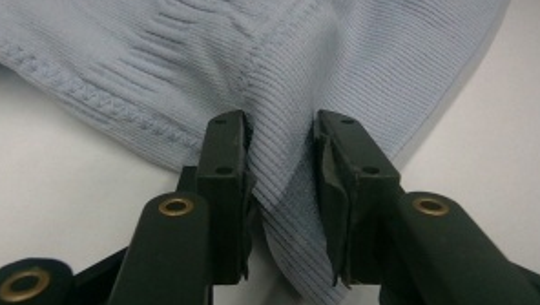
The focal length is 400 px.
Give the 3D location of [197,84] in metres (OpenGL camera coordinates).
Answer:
(-0.023, 0.021, -0.126)

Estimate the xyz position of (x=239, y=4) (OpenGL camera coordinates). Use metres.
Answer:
(-0.010, 0.046, -0.124)

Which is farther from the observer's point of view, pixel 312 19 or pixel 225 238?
pixel 312 19

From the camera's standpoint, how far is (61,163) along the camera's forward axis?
0.138 metres

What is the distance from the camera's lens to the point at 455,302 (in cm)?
5.5

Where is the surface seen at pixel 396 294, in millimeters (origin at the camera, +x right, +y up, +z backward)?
(24, -27, -76)

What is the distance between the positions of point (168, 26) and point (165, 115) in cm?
3.1

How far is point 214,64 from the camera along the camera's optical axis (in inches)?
4.76

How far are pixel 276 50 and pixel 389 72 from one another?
1.89 inches

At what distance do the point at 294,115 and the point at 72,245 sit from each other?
82 millimetres

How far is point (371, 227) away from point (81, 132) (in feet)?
0.370

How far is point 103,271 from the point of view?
2.66 inches

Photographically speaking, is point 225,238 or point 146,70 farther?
point 146,70

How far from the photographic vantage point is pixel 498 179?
13.6 cm

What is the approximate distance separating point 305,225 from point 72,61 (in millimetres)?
94

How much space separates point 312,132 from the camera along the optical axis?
0.374 ft

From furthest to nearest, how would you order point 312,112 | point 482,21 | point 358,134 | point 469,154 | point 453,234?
point 482,21, point 469,154, point 312,112, point 358,134, point 453,234

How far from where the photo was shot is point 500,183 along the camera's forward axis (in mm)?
135

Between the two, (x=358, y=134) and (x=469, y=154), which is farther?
(x=469, y=154)

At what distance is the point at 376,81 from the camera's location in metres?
0.139

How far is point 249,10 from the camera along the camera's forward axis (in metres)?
0.122

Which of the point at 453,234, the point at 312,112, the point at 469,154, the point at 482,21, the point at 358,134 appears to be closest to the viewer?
the point at 453,234

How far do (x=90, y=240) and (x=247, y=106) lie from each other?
0.067 m
